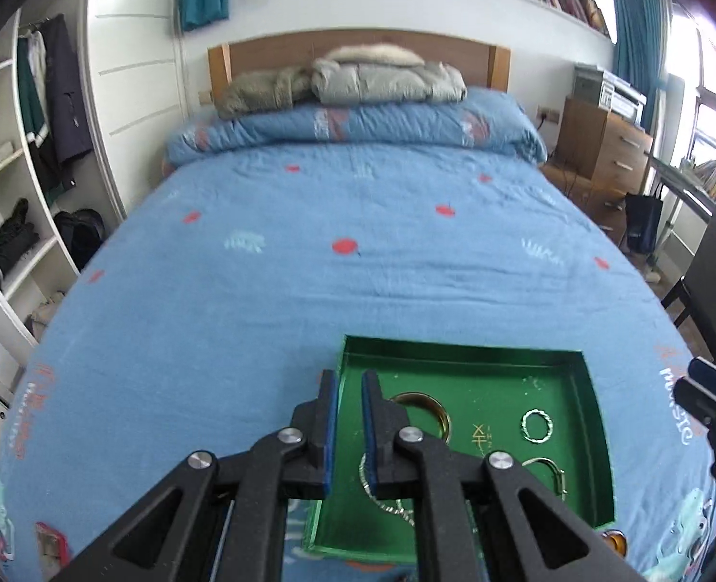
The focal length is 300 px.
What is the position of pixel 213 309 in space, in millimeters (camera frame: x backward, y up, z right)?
(-375, -24, -201)

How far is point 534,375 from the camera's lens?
0.30 m

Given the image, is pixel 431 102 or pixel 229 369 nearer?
pixel 229 369

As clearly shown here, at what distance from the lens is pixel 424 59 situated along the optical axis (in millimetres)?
1094

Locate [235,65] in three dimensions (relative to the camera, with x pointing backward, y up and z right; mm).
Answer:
(-1085, 1171, -614)

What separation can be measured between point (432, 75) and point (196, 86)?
1.27 metres

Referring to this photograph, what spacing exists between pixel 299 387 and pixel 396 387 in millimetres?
101

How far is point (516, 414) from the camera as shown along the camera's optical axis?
26.3 cm

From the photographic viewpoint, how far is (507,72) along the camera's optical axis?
3.525 feet

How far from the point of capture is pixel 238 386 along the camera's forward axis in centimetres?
29.1

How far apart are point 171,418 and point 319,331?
0.675 feet

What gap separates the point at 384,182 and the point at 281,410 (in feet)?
1.94

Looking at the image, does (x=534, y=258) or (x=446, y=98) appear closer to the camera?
(x=534, y=258)

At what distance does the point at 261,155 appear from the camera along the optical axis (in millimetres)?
880

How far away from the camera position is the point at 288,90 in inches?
33.97

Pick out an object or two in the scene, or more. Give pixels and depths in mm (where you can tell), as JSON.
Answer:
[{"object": "twisted silver ring", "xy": [536, 425]}, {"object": "wooden dresser", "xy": [602, 139]}, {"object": "brown bangle", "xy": [441, 415]}, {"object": "thin silver bangle", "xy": [556, 470]}, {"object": "green tray", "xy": [598, 438]}, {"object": "blue bedspread", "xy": [353, 265], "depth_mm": 444}]

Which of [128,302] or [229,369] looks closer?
[229,369]

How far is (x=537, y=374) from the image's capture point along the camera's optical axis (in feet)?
0.97
